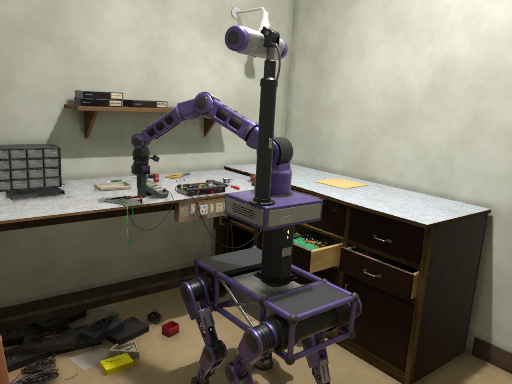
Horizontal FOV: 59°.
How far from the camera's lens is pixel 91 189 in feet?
7.31

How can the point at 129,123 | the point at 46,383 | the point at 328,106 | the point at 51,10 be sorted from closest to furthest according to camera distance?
1. the point at 46,383
2. the point at 51,10
3. the point at 129,123
4. the point at 328,106

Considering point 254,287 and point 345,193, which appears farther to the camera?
point 345,193

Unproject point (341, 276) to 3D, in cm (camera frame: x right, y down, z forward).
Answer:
(43.4, 42.9, 229.0)

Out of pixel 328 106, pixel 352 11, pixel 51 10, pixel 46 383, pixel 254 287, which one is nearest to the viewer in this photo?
pixel 254 287

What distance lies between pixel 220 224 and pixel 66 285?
0.95 metres

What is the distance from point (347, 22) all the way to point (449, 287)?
1673 millimetres

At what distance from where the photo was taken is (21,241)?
7.661 feet

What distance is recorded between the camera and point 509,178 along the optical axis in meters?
2.12

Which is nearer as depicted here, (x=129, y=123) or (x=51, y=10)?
(x=51, y=10)

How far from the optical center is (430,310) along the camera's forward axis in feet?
6.65

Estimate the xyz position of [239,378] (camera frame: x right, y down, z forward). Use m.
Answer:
(-0.059, 0.666, 1.610)

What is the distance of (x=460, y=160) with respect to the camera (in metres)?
2.30

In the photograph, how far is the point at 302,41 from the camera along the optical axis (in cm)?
309.4

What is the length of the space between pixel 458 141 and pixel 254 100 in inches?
53.44

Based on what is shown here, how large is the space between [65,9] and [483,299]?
254.8cm

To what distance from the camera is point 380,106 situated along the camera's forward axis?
2646 mm

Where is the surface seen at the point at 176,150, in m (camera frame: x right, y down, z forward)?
(-0.492, -0.257, 2.789)

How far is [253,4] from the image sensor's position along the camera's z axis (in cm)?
292.5

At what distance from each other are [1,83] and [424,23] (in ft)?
7.04

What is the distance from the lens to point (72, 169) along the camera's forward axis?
7.947 ft

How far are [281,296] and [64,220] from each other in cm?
95.1
